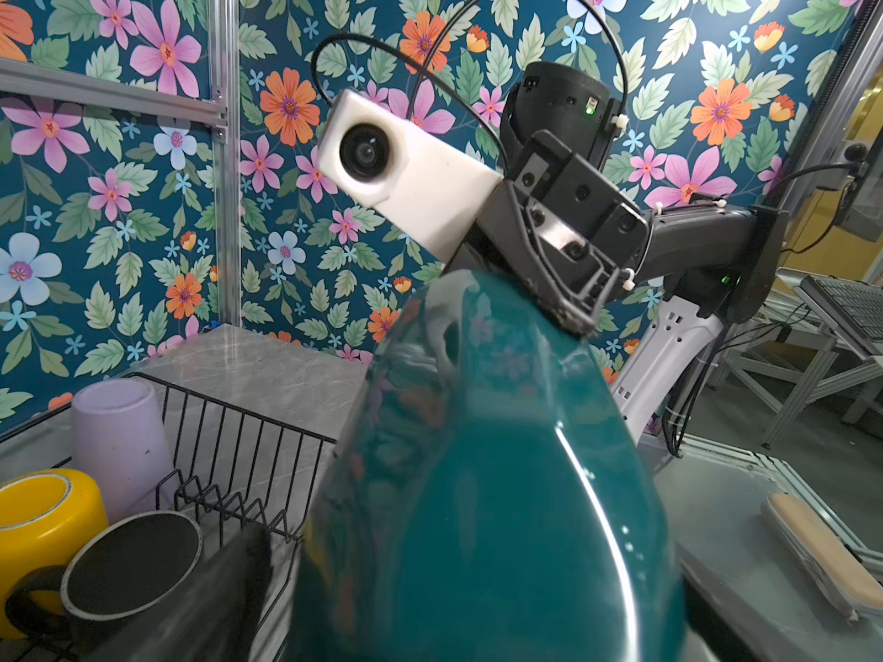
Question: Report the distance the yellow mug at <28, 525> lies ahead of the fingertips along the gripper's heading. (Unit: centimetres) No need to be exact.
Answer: About 13 centimetres.

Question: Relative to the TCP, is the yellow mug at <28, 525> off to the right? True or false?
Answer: False.

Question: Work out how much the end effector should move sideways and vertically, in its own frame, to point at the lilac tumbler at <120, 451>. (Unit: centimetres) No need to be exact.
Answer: It's 31 centimetres to the left and 16 centimetres down.

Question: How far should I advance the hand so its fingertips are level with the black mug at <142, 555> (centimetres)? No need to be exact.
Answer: About 12 centimetres along the axis.

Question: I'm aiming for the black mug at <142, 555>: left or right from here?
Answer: My answer: left.

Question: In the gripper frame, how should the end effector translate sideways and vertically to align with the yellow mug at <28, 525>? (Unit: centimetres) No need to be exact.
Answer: Aligning the claw with the yellow mug at <28, 525> in the gripper frame takes 31 centimetres to the left and 15 centimetres down.

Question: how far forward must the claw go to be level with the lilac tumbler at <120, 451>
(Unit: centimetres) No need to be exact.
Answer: Something like 21 centimetres.

